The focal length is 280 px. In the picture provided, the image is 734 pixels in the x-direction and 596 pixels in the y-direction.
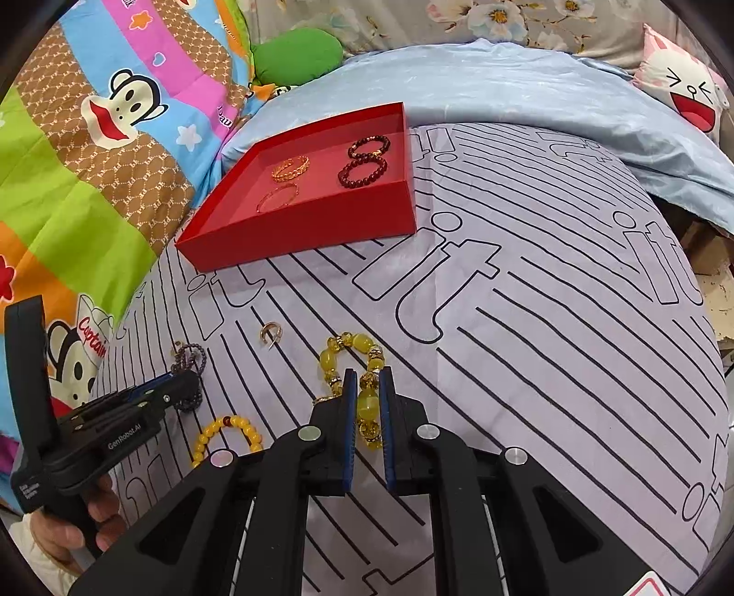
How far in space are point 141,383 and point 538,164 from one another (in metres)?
0.48

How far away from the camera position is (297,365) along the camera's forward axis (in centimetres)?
18.4

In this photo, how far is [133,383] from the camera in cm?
22.1

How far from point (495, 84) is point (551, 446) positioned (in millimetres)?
540

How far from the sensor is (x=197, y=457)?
0.16 metres

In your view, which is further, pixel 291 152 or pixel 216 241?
pixel 291 152

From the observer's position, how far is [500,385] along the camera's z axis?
140 mm

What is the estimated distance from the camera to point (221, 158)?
47.1 cm

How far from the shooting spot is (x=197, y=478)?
0.171 ft

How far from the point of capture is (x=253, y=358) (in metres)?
0.20

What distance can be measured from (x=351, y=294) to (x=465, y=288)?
80 mm

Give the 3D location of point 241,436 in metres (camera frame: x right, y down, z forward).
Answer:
(-0.085, 0.086, 0.163)

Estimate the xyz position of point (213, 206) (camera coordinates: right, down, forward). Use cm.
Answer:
(-19.0, -12.5, 29.6)

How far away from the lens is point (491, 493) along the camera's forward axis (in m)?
0.06

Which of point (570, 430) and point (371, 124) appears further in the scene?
point (371, 124)

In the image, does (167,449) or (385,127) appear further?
(385,127)

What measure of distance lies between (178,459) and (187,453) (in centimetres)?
1.3
